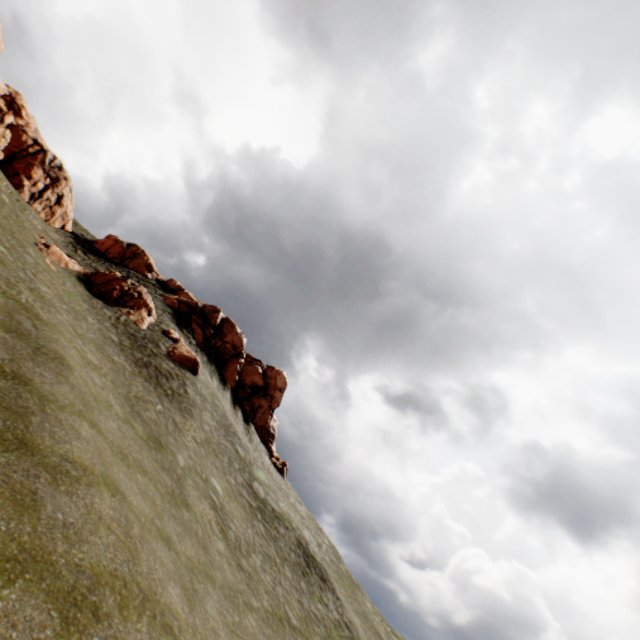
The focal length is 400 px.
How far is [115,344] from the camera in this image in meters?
24.4

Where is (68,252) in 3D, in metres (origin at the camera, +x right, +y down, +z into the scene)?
(-22.12, -5.93, 33.34)

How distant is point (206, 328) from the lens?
39692mm

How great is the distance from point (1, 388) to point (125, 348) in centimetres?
1586

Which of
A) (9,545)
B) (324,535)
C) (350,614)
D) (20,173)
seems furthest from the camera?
(324,535)

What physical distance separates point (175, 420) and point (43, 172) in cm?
2819

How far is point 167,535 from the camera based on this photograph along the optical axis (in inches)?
502

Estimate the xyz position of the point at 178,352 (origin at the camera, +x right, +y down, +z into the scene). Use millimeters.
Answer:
(-10707, 2374, 29614)

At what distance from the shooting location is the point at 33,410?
10.2 m

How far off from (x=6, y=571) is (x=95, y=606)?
1.79 m

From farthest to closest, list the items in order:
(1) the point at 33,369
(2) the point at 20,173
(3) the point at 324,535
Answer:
(3) the point at 324,535 > (2) the point at 20,173 > (1) the point at 33,369

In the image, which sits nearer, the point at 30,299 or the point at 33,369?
the point at 33,369

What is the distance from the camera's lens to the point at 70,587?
6909mm

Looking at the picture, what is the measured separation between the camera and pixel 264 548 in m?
22.1

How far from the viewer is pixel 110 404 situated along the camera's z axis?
16.5m

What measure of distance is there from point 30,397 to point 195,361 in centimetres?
1948

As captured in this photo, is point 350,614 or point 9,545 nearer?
point 9,545

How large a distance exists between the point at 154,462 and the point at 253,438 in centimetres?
2821

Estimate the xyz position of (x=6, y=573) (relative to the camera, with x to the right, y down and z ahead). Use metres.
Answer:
(-4.82, 3.88, 6.03)

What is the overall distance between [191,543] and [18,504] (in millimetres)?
8618

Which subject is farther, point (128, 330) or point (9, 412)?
point (128, 330)

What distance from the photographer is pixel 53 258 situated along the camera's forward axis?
27.2m

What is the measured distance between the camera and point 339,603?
81.4 ft
